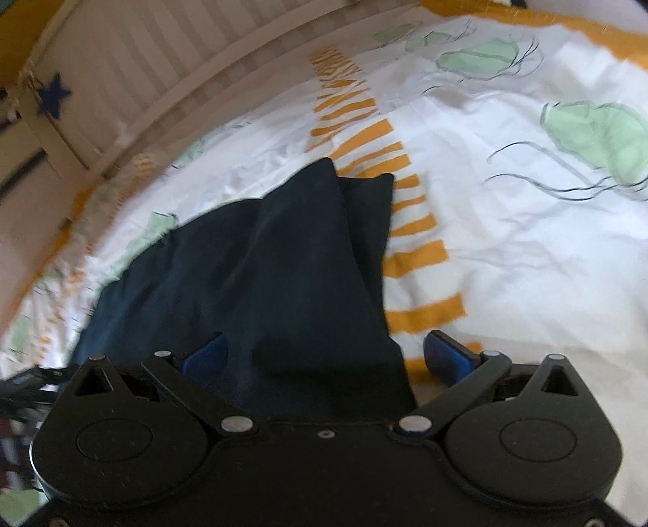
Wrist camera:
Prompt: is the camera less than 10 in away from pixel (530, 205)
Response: yes

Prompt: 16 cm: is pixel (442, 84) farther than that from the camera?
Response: yes

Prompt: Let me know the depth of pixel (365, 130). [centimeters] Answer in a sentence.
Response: Pixel (365, 130) sits 29.2 cm from the camera.

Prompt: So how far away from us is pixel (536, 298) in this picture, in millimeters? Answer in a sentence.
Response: Pixel (536, 298) is at a depth of 109 mm.

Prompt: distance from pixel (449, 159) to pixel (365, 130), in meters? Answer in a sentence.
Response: A straight line from pixel (449, 159) to pixel (365, 130) would be 0.118 m long.

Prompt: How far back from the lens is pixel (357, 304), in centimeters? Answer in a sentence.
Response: Along the camera's viewing axis, pixel (357, 304) is 14.0 cm out.

